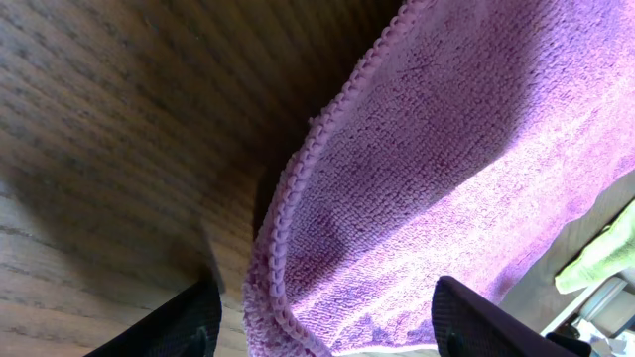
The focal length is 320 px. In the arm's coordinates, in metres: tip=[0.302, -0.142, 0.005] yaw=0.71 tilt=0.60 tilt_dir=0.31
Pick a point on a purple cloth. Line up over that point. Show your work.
Purple cloth: pixel (468, 147)
Where the gripper would land: (303, 274)
Gap right in the image ≈ 0.056 m
Gap up in the image ≈ 0.031 m
Image right, in the arm's axes = (cos(yaw), sin(yaw)) = (cos(0.71), sin(0.71)) = (0.758, 0.652)
Image up, in the arm's axes = (-sin(yaw), cos(yaw)) = (-0.652, 0.758)
Move = gap right · image right + gap up · image up = 0.056 · (0.758, 0.652) + 0.031 · (-0.652, 0.758) = (0.022, 0.060) m
Target = tip + move = (0.302, -0.142) + (0.022, 0.060) = (0.324, -0.082) m
Length of the move = √(0.022² + 0.060²) = 0.064 m
Lined up before the move (within 0.02 m)? 0.064 ≥ 0.02, so no
